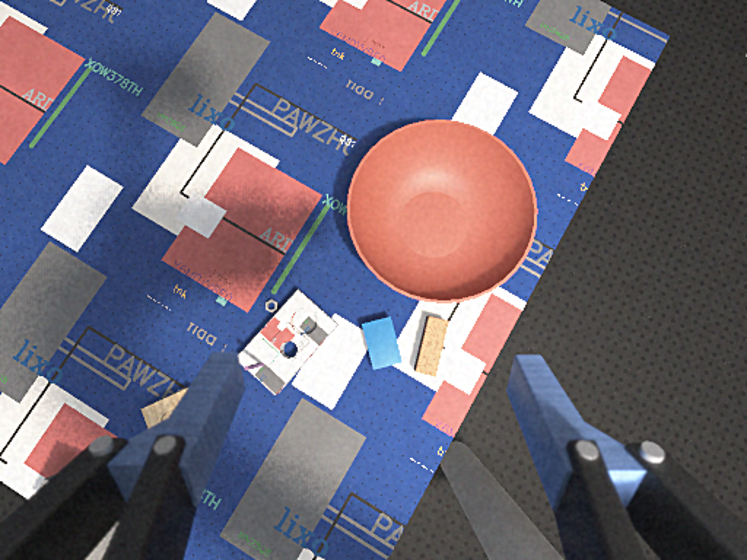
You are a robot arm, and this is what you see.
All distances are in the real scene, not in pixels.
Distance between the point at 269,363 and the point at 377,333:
12 cm
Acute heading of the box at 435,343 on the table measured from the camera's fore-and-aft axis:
14 deg
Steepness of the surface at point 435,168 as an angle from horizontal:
38 deg
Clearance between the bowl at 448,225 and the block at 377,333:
4 cm
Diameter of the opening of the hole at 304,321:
3 cm
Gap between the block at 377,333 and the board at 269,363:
3 cm
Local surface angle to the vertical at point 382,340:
90 deg
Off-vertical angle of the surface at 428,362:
89 deg
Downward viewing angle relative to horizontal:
82 deg
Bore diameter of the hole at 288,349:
2 cm
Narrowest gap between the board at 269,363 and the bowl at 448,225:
7 cm
